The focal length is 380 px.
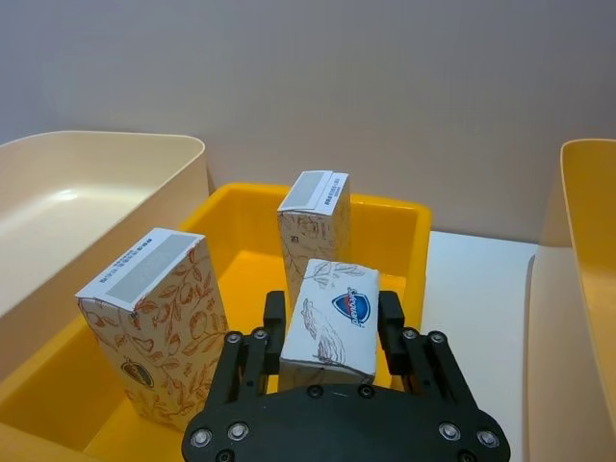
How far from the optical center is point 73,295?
0.785 feet

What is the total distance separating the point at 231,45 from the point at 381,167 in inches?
7.30

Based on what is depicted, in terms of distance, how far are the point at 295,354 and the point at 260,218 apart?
8.19 inches

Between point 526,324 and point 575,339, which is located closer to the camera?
point 575,339

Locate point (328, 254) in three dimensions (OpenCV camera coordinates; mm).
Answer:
(12, 15, 238)

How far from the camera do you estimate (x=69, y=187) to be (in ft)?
1.578

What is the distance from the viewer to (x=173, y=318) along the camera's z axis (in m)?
0.190

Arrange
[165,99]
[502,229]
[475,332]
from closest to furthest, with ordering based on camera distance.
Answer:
[475,332] < [502,229] < [165,99]

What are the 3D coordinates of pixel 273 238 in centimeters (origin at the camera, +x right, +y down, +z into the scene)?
(-3.2, 0.7, 34.2)

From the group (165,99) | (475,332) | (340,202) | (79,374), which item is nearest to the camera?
(79,374)

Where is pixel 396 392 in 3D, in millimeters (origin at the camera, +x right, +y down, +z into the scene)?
(28, 52, 120)

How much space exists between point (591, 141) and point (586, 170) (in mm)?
22

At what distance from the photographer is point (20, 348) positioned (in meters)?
0.209

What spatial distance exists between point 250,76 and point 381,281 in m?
0.231

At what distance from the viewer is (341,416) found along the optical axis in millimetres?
113

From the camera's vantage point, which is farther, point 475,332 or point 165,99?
point 165,99

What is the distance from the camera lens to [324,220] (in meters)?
0.225

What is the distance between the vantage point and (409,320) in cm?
19.2

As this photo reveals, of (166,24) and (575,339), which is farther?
(166,24)

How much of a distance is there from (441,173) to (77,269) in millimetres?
312

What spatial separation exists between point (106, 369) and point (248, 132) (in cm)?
26.6

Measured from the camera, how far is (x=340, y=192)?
0.245 m

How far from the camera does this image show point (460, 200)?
0.373 m
